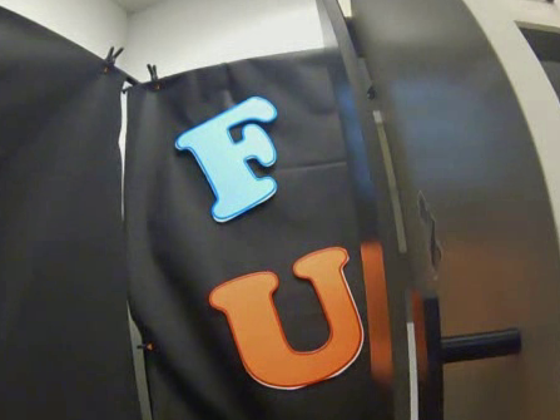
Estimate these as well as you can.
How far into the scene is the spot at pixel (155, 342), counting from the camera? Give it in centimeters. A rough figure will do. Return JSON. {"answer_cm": 82}
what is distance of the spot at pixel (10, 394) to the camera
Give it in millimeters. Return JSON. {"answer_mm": 457}
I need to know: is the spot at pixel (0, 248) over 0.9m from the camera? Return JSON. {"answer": false}
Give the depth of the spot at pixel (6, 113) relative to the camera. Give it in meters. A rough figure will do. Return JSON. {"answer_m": 0.59}
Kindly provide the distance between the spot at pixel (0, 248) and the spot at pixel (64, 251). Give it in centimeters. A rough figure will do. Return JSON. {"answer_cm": 15}
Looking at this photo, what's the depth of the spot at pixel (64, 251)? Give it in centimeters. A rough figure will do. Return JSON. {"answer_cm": 67}
